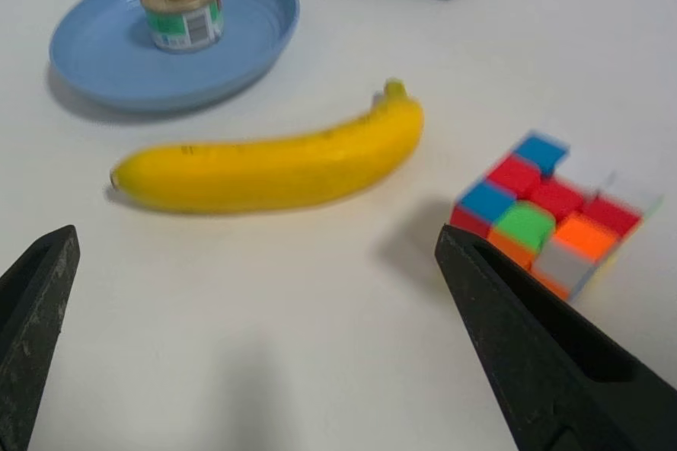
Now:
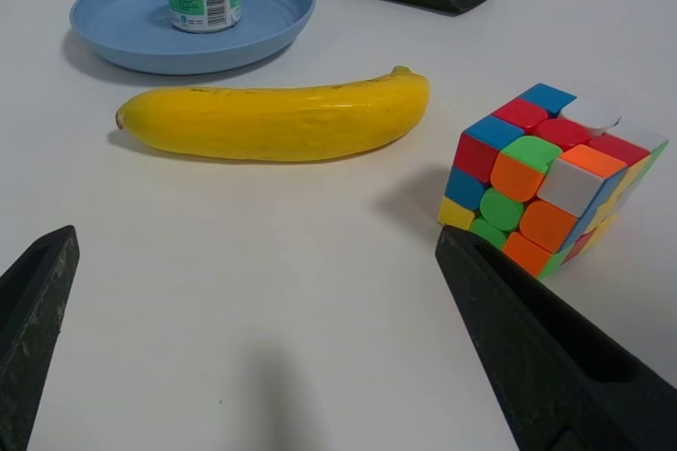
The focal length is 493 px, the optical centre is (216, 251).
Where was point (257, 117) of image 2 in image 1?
[249, 174]
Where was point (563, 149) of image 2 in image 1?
[557, 217]
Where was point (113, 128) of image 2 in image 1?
[107, 185]
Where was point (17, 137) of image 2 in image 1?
[16, 200]
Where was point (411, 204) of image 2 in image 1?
[409, 247]
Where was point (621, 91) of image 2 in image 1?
[623, 84]
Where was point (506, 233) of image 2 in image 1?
hidden
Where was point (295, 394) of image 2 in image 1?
out of view
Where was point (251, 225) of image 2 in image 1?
[255, 287]
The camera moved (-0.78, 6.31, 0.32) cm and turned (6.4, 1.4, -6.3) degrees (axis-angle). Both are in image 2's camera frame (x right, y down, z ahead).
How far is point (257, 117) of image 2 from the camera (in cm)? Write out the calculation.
In image 1: (249, 174)
Lens distortion: small
With the camera's turn undone = (249, 174) rotated by (-6.4, -1.4, 6.3) degrees = (242, 233)
Shift in y = 233 - 117 = 116 px
Pixels from centre = 233 - 251 = -18 px
Depth = (focal length * move down - pixels from centre * move ahead) / shift = (493 * 6.31 - (-18) * 0.32) / 116 = (3110.83 - (-5.76)) / 116 = 3116.59 / 116 = 26.9 cm
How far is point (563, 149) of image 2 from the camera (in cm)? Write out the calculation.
In image 1: (557, 217)
Lens distortion: small
With the camera's turn undone = (557, 217) rotated by (-6.4, -1.4, 6.3) degrees = (539, 309)
Shift in y = 309 - 149 = 160 px
Pixels from centre = 309 - 251 = 58 px
Depth = (focal length * move down - pixels from centre * move ahead) / shift = (493 * 6.31 - 58 * 0.32) / 160 = (3110.83 - 18.56) / 160 = 3092.27 / 160 = 19.3 cm
